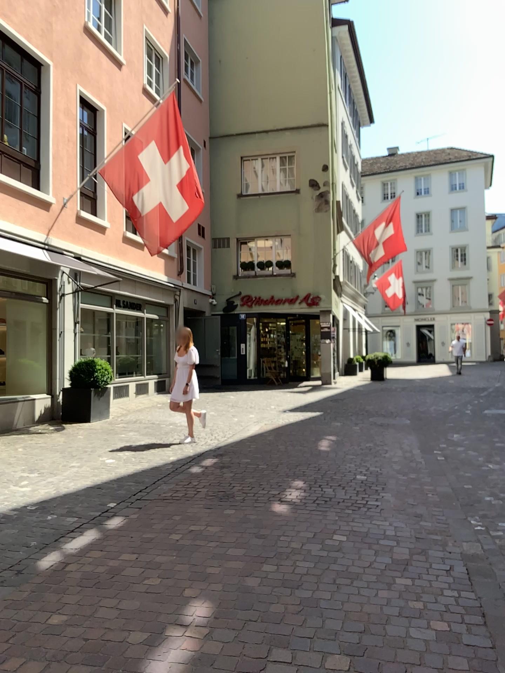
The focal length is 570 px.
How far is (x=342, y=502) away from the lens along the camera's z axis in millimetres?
4629

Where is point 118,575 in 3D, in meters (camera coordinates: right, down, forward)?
(-0.81, 1.44, 3.39)

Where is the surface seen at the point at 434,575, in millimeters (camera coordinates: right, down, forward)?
(1082, 1447, 3395)

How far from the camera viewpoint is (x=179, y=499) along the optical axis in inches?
194

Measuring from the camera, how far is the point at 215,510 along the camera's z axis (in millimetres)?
4598

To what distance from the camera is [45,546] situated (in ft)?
12.9

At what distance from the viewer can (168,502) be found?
16.0 ft

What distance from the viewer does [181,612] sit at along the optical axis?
113 inches

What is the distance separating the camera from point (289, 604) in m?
2.97

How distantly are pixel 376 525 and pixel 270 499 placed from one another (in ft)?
3.21

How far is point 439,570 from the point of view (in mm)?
3473

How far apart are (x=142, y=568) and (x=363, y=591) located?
135cm

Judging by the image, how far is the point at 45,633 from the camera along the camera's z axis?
2703 mm

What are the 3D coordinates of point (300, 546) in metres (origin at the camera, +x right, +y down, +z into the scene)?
(0.31, 1.43, 3.80)
